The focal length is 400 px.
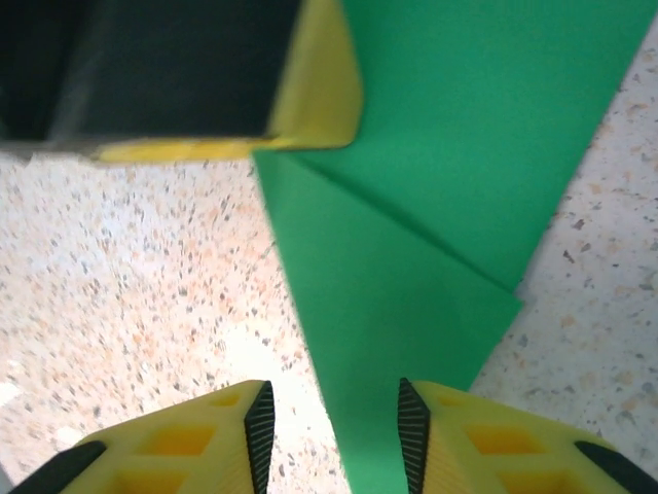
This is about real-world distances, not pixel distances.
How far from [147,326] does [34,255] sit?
90mm

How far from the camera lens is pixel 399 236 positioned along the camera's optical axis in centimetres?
12.4

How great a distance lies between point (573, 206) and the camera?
122 millimetres

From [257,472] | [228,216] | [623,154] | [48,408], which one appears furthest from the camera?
[48,408]

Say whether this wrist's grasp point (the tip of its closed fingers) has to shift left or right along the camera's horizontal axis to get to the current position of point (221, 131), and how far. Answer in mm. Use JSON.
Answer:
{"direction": "left", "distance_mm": 21}

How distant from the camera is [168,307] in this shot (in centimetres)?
17.6

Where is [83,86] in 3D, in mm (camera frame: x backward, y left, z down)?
(-62, 38, -26)

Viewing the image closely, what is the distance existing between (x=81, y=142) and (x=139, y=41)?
1.9 centimetres

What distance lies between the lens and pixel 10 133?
0.204 feet

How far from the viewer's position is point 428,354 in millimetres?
123

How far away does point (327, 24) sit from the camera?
0.266 feet

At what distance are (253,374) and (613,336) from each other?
12.1 cm

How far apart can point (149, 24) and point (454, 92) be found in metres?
0.097

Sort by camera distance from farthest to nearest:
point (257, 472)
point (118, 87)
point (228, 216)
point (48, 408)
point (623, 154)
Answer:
1. point (48, 408)
2. point (228, 216)
3. point (623, 154)
4. point (257, 472)
5. point (118, 87)

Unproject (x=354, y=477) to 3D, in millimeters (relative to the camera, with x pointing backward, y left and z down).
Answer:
(-127, -8, 72)

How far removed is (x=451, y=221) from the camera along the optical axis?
5.03 inches

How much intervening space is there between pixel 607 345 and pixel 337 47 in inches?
4.31

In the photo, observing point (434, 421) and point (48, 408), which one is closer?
point (434, 421)

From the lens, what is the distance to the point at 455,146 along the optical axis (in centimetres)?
12.9

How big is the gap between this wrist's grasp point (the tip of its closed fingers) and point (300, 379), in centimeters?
5.9

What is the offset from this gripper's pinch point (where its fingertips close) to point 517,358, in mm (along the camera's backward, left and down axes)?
(-30, -56, -2)

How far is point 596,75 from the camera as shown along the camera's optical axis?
4.76 inches

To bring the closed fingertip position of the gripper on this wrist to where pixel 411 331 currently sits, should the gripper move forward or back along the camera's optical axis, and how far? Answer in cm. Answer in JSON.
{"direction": "forward", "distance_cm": 3.0}

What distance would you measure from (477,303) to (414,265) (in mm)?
22

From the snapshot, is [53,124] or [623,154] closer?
[53,124]

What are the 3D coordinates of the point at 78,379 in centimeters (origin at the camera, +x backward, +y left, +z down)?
(-19.2, 12.1, 6.2)
